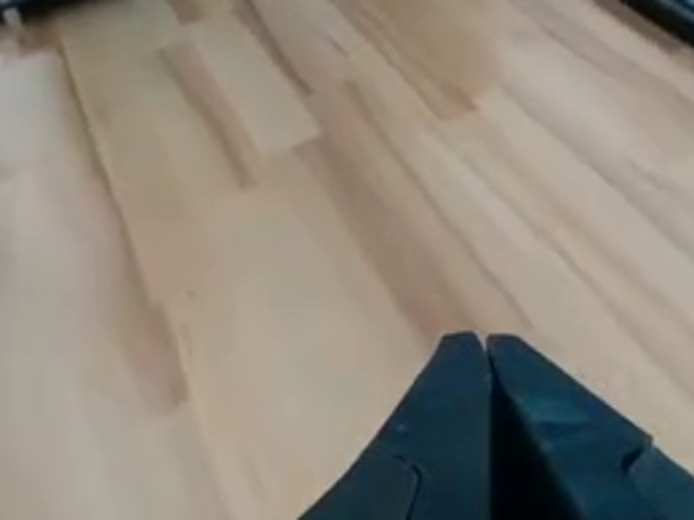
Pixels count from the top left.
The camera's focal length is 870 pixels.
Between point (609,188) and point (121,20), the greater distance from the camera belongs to point (121,20).
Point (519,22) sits 62.6 centimetres from the camera.
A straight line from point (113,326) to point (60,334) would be 2.8 centimetres long.
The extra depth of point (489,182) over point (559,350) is 9.4 centimetres.
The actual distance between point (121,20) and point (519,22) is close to 32.4 centimetres.
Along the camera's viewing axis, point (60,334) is 46.2 centimetres out.
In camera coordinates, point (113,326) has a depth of 46.0 centimetres.
